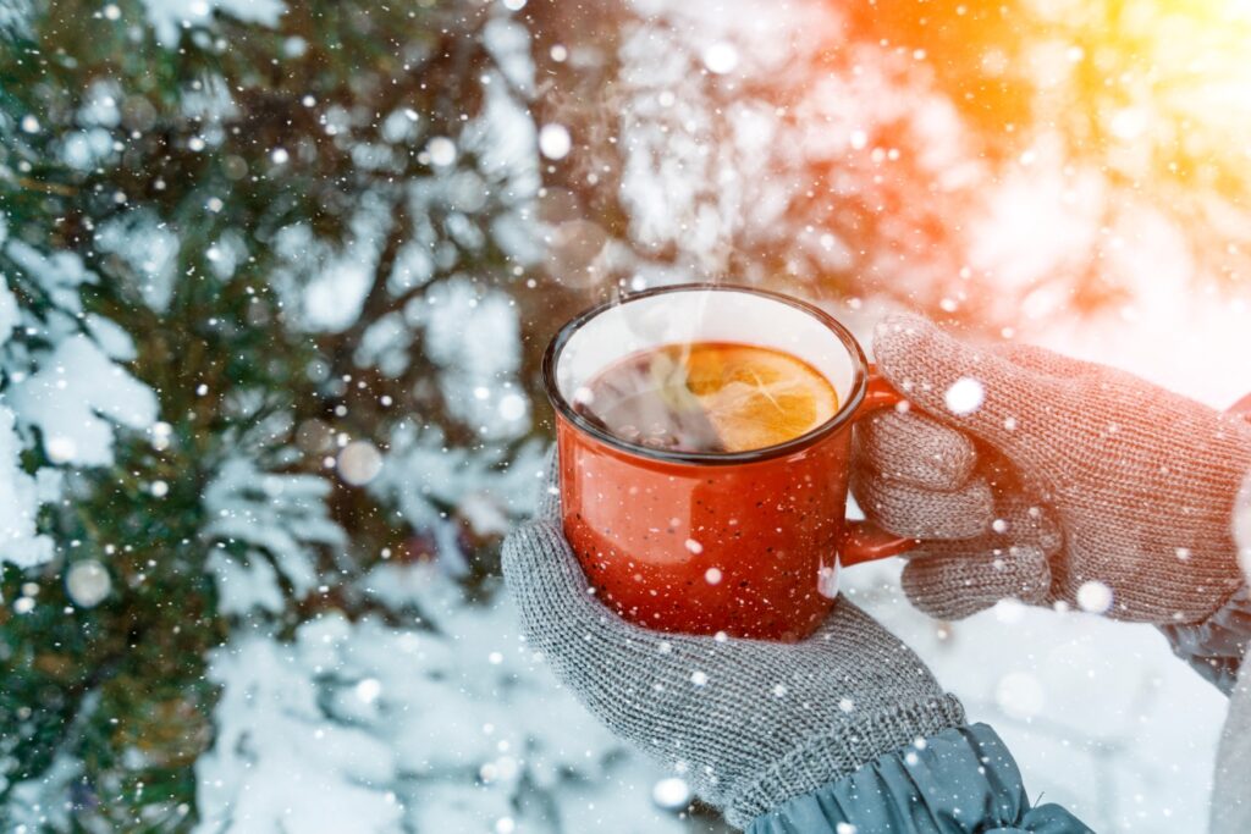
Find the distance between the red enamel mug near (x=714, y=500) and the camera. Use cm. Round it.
Somewhere near 31 centimetres.
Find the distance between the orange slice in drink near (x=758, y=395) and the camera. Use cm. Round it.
Somewhere near 36 centimetres.
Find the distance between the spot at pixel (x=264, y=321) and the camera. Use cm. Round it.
Somewhere near 44 centimetres.
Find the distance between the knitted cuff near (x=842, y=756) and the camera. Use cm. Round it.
Somewhere near 34 centimetres.
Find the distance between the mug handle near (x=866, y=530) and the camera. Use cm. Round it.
Somewhere near 38 centimetres.
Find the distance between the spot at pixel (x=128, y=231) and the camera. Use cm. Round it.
Somewhere near 42 centimetres.
